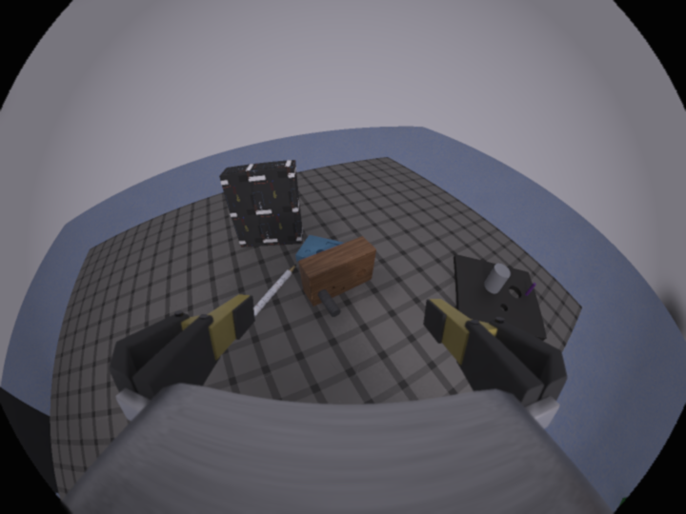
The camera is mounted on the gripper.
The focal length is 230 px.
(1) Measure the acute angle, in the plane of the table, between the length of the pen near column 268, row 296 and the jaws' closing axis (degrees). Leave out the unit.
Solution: 63
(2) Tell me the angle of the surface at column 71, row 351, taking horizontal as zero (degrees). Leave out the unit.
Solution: 0
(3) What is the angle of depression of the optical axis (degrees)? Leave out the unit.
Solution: 44
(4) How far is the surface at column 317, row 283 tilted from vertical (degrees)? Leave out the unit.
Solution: 0
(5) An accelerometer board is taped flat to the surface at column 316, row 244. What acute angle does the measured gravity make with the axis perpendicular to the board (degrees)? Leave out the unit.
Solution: 0
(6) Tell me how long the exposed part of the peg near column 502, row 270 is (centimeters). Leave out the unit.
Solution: 4.4
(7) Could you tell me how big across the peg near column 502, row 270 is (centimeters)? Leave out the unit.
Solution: 3.4
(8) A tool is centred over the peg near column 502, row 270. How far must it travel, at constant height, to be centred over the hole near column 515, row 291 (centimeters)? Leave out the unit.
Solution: 5.7
